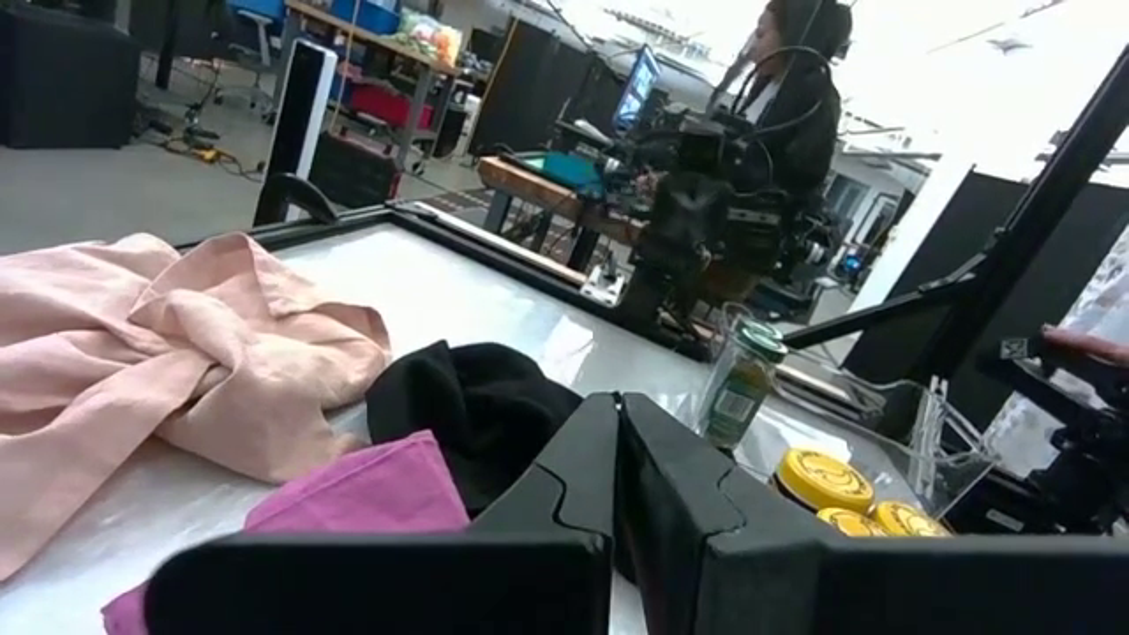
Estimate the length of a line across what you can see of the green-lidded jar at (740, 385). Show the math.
Physical span ≈ 5.3 cm
Opposite edges: (711, 373), (766, 397)
Apparent span = √((766 − 711)² + (397 − 373)²) = 60 px
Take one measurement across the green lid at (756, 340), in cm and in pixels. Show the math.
Physical span ≈ 4.6 cm
Opposite edges: (739, 330), (784, 357)
Apparent span = √((784 − 739)² + (357 − 330)²) = 52 px
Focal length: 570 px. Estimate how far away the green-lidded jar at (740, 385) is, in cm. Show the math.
Distance = focal length × physical span ÷ apparent span = 570 × 5.3 ÷ 60 = 50.4 cm
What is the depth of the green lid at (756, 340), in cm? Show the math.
Distance = focal length × physical span ÷ apparent span = 570 × 4.6 ÷ 52 = 50.4 cm
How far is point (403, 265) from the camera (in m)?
0.65
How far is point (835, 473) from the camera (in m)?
0.31
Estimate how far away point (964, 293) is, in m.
0.65
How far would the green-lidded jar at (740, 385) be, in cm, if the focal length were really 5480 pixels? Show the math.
Distance = focal length × physical span ÷ apparent span = 5480 × 5.3 ÷ 60 = 484.1 cm
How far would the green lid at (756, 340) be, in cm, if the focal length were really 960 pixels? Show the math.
Distance = focal length × physical span ÷ apparent span = 960 × 4.6 ÷ 52 = 84.9 cm
